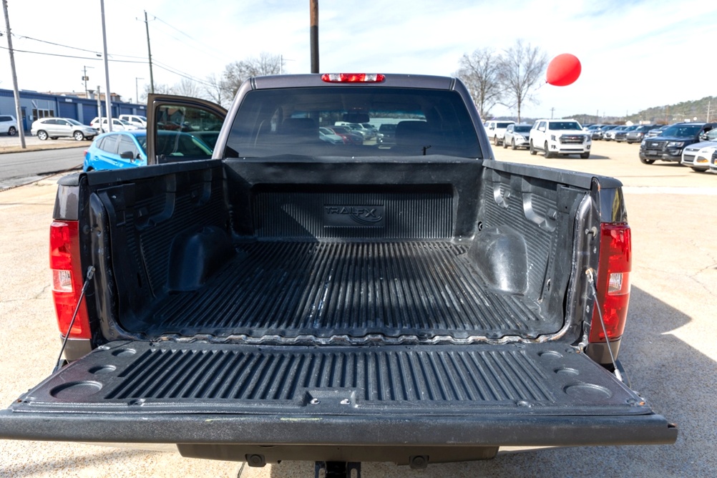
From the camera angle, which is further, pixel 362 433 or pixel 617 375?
pixel 617 375

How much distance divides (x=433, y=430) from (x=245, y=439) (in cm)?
60

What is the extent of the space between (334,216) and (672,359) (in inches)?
117

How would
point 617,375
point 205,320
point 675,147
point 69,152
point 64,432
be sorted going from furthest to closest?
point 69,152, point 675,147, point 205,320, point 617,375, point 64,432

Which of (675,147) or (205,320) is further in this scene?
(675,147)

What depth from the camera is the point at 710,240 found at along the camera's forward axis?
8.57 metres

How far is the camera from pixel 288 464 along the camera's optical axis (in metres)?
2.91

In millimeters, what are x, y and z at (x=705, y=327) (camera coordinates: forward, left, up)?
(4969, -3273, -834)

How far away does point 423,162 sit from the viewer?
3.74m

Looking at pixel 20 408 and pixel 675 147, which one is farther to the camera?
pixel 675 147

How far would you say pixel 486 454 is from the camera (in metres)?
1.91

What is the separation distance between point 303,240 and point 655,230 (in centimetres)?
786

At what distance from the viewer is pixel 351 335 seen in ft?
8.02

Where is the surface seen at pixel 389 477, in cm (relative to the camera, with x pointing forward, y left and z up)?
(279, -16, -126)

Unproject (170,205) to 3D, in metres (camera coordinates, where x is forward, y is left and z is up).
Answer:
(2.99, 1.07, 0.19)

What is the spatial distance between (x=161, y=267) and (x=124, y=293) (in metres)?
0.44

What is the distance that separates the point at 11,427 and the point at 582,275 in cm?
218

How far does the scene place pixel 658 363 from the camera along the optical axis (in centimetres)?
419

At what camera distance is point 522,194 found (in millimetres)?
2943

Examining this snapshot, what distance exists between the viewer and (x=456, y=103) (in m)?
3.83

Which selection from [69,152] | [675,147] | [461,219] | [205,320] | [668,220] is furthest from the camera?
[69,152]

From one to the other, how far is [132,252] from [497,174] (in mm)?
2226

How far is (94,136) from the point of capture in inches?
1734
